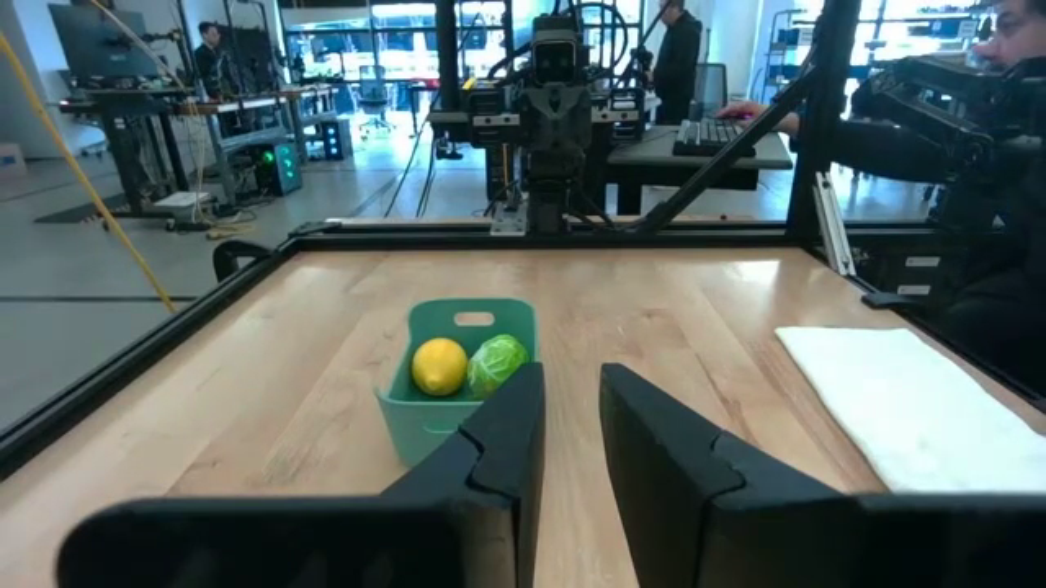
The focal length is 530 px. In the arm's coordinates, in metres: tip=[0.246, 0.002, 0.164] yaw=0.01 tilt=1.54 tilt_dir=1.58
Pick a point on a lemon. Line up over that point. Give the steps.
Lemon: pixel (442, 361)
Spot straight below the gripper: below the picture
Error right in the picture ≈ -0.077 m
Error up in the picture ≈ 0.250 m
Picture right, in the arm's axes = (cos(yaw), sin(yaw)) = (cos(0.01), sin(0.01)) = (1.000, 0.010)
Picture up, in the arm's axes = (-sin(yaw), cos(yaw)) = (-0.010, 1.000)
Move = error right × picture right + error up × picture up = -0.077 × (1.000, 0.010) + 0.250 × (-0.010, 1.000) = (-0.080, 0.249) m
Target = tip + move = (0.246, 0.002) + (-0.080, 0.249) = (0.166, 0.251) m
Distance to move = √((-0.080)² + 0.249²) = 0.262 m
Lined up to begin with (within 0.02 m)? 0.262 ≥ 0.02, so no
